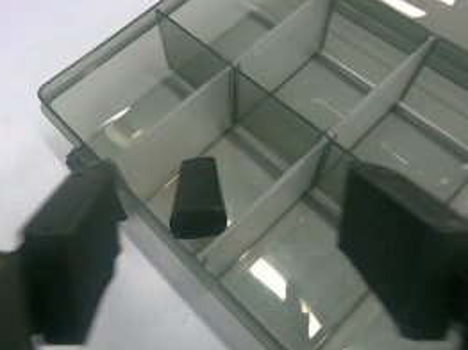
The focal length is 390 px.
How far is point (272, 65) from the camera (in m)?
0.177
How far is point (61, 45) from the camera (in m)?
0.225
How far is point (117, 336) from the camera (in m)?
0.156
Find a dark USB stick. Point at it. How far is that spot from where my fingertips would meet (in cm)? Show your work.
Where the fingertips would meet: pixel (233, 220), depth ≈ 11.2 cm
Dark USB stick: pixel (199, 213), depth ≈ 13.1 cm
Forward = object depth − fingertip depth = 13.1 − 11.2 = 1.9 cm
Right of the fingertips ≈ -1.0 cm
Down from the fingertips ≈ -0.1 cm
Total distance = √(forward² + right² + down²) = √(1.9² + (-1.0)² + (-0.1)²) = 2.1 cm
